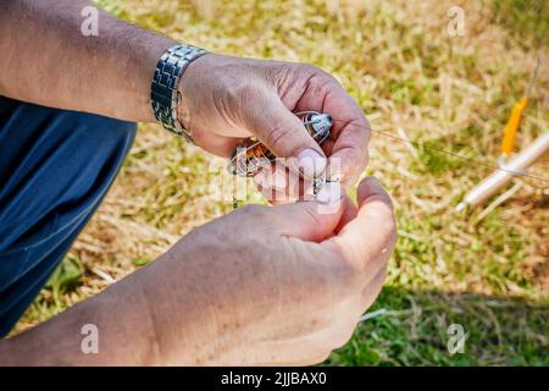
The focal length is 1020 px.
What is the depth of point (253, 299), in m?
0.56
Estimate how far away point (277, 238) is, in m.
0.57
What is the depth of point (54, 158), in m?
0.73
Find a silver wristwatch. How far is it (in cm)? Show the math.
Pixel: (171, 84)
Edges: (166, 128), (177, 45)
Size in the image = sqrt((177 - 166)**2 + (128 - 45)**2) = 84 px
Physical size ~ 5.8 cm
Distance from the camera = focal length * physical size / size in the image = 1020 * 5.8 / 84 = 70.4 cm
